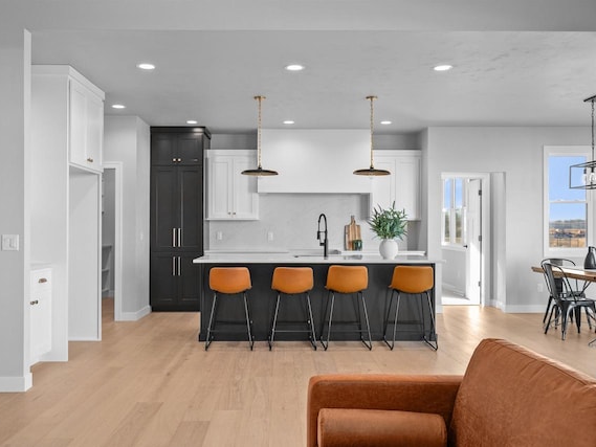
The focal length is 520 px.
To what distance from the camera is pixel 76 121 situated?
504 cm

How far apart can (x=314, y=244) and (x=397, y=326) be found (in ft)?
9.50

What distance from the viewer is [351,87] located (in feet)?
18.5

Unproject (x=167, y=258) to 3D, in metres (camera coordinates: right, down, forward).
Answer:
(-1.92, 0.51, 7.63)

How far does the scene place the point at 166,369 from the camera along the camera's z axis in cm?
458

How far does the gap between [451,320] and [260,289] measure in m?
2.92

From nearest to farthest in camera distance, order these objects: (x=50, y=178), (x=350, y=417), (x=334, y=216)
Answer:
(x=350, y=417), (x=50, y=178), (x=334, y=216)

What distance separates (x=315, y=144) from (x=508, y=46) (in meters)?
3.93

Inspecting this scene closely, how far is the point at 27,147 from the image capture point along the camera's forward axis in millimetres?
3938

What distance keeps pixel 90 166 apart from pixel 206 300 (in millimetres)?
1864

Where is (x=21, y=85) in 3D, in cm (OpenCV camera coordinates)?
(-208, -104, 388)

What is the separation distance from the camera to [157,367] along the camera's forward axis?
182 inches

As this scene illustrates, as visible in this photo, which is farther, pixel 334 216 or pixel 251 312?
pixel 334 216

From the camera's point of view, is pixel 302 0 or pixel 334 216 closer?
pixel 302 0

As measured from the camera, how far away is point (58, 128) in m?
4.81

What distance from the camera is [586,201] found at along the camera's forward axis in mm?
7966

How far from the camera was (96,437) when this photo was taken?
3.04 meters

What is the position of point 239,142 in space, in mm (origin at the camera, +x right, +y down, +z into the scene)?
(-955, -1312, 8480)

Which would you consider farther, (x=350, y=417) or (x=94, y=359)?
(x=94, y=359)

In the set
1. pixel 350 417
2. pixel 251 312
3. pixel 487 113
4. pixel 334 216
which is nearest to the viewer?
pixel 350 417

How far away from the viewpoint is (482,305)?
847cm

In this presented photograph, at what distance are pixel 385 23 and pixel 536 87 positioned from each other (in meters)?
2.61

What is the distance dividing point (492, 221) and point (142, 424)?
6.68m
